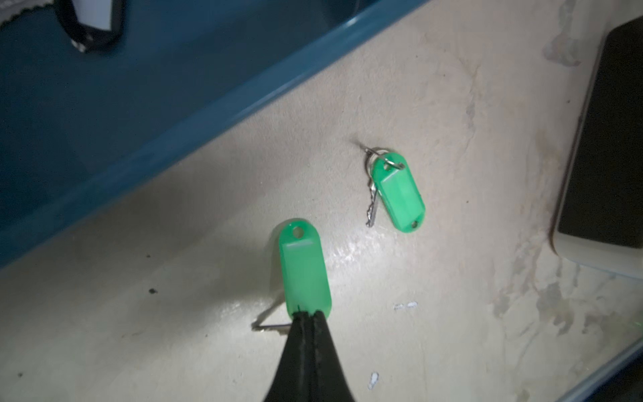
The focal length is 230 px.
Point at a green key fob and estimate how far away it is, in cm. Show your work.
Pixel: (306, 289)
Edges: (282, 272), (325, 267)
Span in the image = √((325 − 282)² + (272 − 267)²) = 43 px
True span ≈ 2.0 cm
Depth = focal length × true span / span in the image = 230 × 2.0 / 43 = 10.7 cm
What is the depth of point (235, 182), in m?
0.111
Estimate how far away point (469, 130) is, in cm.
13.9
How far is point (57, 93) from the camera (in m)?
0.090
